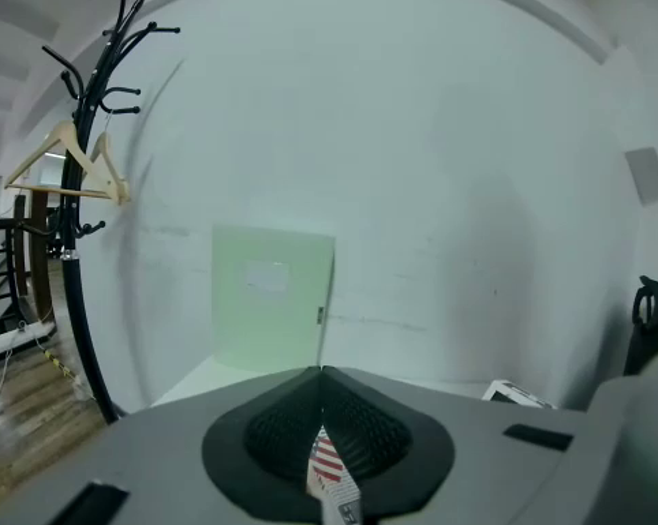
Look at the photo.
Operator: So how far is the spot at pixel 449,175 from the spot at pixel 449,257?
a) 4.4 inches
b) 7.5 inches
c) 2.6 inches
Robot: b) 7.5 inches
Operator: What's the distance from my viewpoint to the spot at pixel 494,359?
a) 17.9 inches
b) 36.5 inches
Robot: a) 17.9 inches
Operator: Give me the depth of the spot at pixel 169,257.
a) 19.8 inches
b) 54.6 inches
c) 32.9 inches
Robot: a) 19.8 inches
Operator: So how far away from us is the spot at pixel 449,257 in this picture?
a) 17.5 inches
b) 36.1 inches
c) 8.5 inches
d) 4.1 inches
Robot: a) 17.5 inches
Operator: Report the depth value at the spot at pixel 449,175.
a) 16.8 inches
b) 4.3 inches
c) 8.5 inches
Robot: a) 16.8 inches
